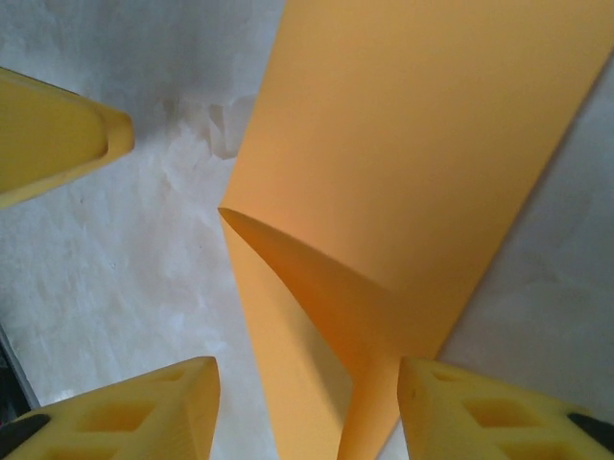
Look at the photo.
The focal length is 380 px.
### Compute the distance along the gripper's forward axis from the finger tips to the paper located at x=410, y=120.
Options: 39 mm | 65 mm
39 mm

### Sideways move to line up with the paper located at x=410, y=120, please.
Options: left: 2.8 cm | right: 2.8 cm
right: 2.8 cm

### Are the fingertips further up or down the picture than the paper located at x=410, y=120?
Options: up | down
down

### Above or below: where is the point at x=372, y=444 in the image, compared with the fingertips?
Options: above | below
below

